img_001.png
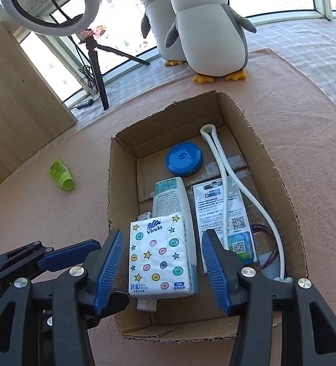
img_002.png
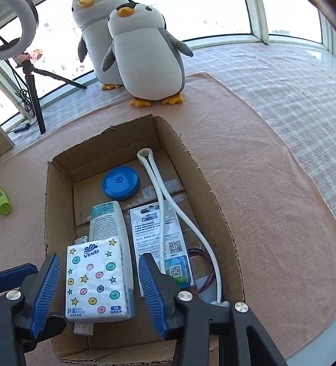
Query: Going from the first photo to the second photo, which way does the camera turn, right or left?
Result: right
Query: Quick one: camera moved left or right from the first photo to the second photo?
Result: right
